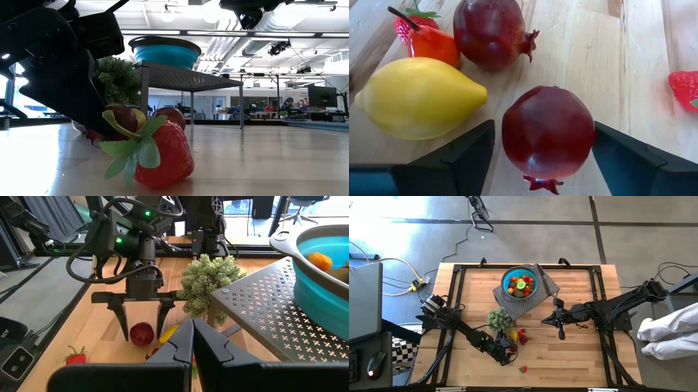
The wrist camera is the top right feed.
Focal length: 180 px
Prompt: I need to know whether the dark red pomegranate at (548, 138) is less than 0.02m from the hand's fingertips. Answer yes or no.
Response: No

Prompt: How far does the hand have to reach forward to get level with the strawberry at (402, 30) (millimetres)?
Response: 35mm

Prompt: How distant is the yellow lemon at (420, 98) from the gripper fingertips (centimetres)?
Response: 6.9cm

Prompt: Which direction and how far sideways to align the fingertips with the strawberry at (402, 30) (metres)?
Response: 0.096m to the left

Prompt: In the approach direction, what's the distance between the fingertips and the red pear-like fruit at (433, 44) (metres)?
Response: 0.016m

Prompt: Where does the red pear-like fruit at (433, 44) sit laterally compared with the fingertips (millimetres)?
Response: 66mm to the left

